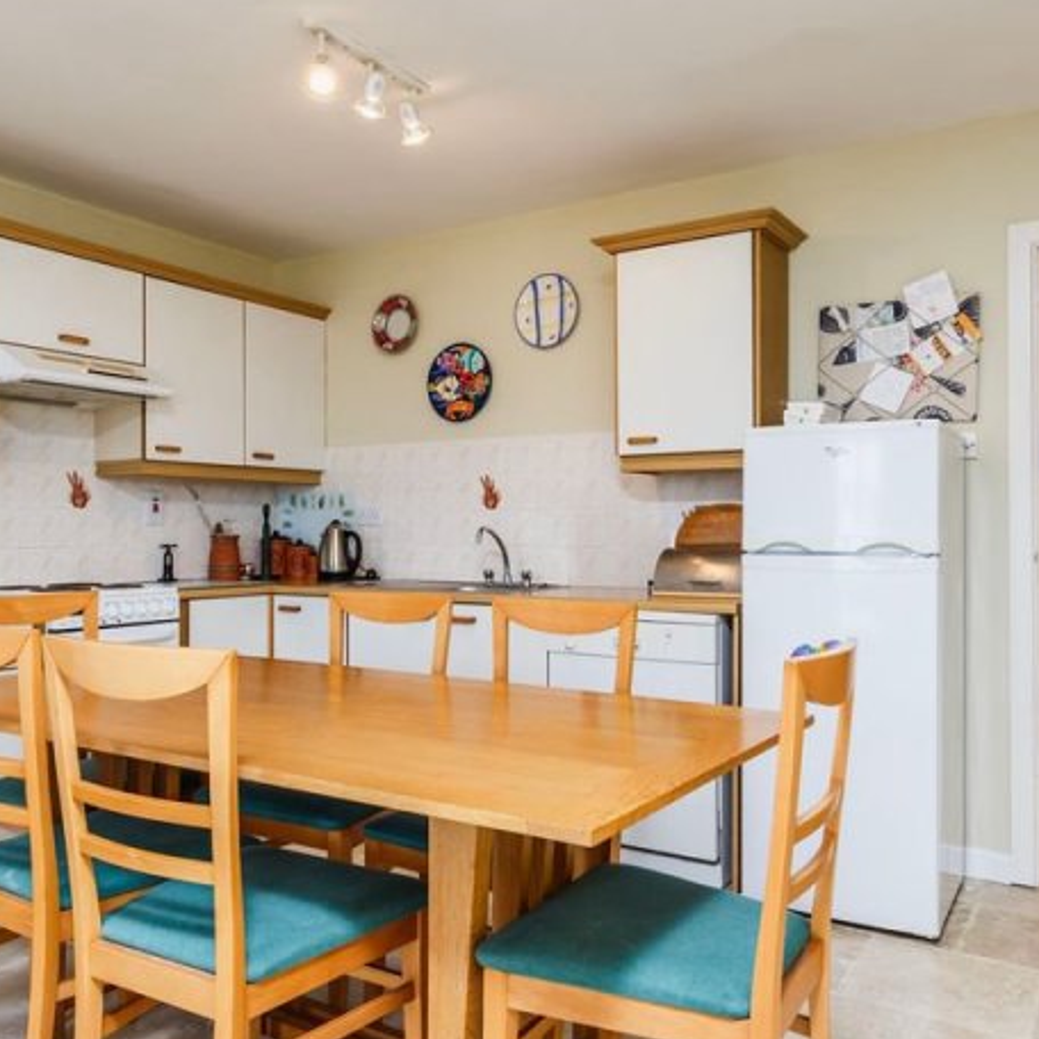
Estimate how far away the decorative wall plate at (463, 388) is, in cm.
448.4
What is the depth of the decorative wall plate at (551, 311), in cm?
424.6
